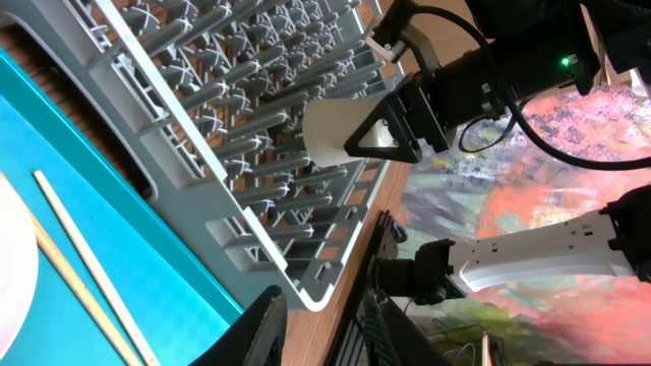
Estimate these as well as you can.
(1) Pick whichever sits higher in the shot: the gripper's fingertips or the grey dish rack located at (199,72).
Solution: In the shot, the grey dish rack located at (199,72) appears higher than the gripper's fingertips.
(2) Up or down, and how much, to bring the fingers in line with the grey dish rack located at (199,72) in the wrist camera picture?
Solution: Offset is 0.024 meters up.
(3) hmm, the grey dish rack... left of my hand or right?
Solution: Looks like left.
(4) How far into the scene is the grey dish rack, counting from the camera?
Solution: About 0.351 meters.
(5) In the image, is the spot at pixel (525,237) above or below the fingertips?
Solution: In the image, the spot at pixel (525,237) is above the fingertips.
